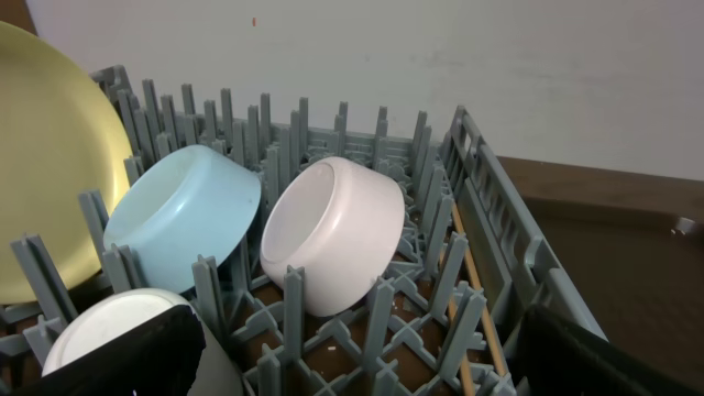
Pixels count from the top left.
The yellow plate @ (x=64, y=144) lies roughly 12.2 inches from the fingertips.
